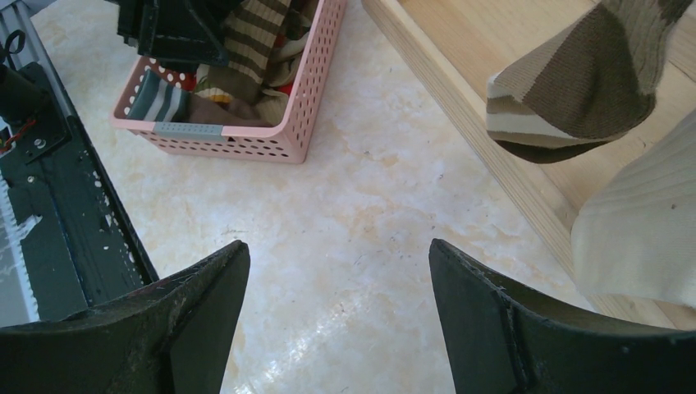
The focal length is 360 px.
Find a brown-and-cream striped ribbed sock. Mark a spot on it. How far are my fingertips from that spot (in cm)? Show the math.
Where the fingertips would meet: at (338, 248), depth ≈ 14.9 cm
Brown-and-cream striped ribbed sock: at (571, 96), depth ≈ 13.0 cm
Ahead = object depth − fingertip depth = 13.0 − 14.9 = -1.9 cm
Right of the fingertips ≈ 8.7 cm
Down from the fingertips ≈ -5.9 cm
Distance = √(ahead² + right² + down²) = √((-1.9)² + 8.7² + (-5.9)²) = 10.7 cm
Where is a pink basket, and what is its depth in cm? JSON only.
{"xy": [267, 144], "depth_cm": 36.5}
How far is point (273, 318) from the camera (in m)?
0.346
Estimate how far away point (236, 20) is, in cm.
38.0
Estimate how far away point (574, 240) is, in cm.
22.3
